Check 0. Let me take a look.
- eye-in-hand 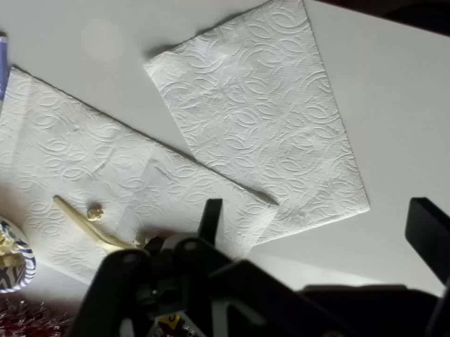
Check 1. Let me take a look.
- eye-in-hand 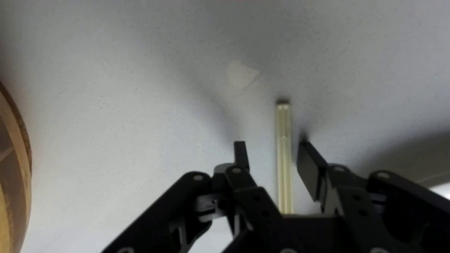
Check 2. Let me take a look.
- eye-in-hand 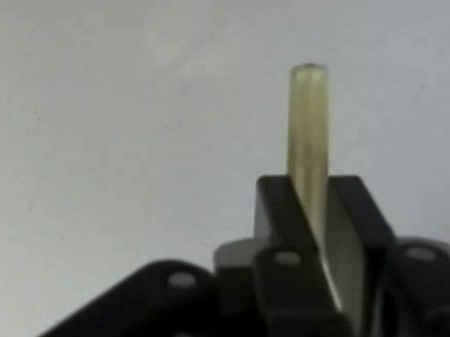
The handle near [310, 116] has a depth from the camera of 16 cm.
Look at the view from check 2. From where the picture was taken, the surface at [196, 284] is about 12 cm away.
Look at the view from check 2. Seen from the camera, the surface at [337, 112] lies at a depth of 21 cm.
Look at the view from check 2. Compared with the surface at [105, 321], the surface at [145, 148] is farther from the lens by 11 cm.
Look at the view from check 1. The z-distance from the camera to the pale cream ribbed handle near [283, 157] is 17 cm.
